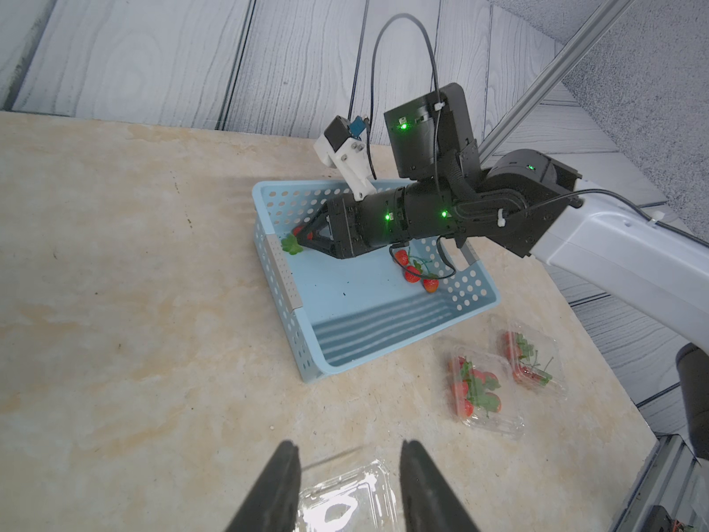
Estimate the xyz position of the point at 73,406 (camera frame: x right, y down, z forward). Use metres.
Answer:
(-0.229, 0.107, 0.226)

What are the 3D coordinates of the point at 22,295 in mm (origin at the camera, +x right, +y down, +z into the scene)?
(-290, 24, 244)

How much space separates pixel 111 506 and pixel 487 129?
0.912 m

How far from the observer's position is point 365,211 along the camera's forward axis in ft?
1.077

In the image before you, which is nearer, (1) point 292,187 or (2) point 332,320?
(1) point 292,187

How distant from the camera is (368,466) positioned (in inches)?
12.20

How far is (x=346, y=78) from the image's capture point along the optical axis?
0.494 metres

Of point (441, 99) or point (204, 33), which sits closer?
point (441, 99)

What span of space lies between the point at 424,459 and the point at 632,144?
79.6 cm

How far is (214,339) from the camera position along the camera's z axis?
0.299 m

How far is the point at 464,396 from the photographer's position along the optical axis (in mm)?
383

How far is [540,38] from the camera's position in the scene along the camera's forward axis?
0.639m

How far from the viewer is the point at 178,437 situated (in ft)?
0.815

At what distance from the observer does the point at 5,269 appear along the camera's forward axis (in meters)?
0.247

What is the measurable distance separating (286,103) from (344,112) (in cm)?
11.3

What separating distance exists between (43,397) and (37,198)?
0.614 ft

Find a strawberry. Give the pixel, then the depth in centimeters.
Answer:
[292,242], 38.5 centimeters

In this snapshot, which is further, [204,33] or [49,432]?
[204,33]
